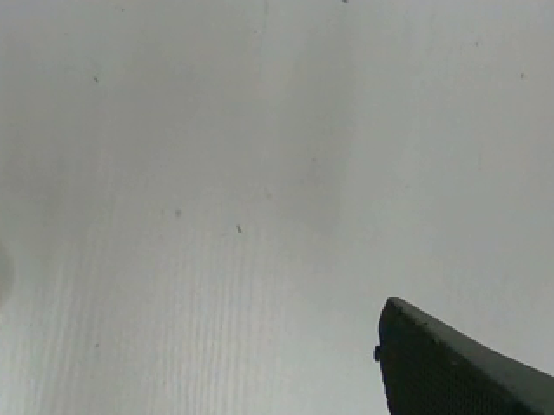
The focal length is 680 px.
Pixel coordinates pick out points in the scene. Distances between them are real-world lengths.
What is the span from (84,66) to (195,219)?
0.08 metres

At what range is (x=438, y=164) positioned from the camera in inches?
13.12

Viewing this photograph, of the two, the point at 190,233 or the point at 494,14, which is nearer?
the point at 190,233

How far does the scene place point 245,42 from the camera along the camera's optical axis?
0.973ft

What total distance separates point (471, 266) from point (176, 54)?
174mm

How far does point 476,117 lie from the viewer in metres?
0.34

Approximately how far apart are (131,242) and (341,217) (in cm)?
9.7

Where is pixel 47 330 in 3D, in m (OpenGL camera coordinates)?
(-0.096, -0.052, -0.273)

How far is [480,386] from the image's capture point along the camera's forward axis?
103 millimetres

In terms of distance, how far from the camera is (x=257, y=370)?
308 mm

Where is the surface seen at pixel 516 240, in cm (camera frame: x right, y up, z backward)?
(11.6, -1.7, -35.1)

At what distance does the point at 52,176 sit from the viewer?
0.887 ft

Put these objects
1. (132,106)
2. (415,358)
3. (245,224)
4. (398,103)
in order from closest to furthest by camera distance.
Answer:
(415,358) → (132,106) → (245,224) → (398,103)

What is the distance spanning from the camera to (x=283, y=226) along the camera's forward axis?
308 millimetres

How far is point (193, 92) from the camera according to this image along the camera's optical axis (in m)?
0.29

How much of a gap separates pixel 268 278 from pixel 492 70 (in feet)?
0.48

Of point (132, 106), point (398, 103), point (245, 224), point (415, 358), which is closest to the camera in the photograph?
point (415, 358)

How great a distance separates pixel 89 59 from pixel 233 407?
0.16m

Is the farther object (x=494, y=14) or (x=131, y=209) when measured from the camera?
(x=494, y=14)

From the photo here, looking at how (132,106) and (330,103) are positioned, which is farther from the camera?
(330,103)

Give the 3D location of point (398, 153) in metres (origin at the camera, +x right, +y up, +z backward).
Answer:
(0.055, 0.025, -0.326)

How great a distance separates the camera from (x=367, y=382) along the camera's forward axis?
1.074 feet

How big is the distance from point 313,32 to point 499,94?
99 millimetres
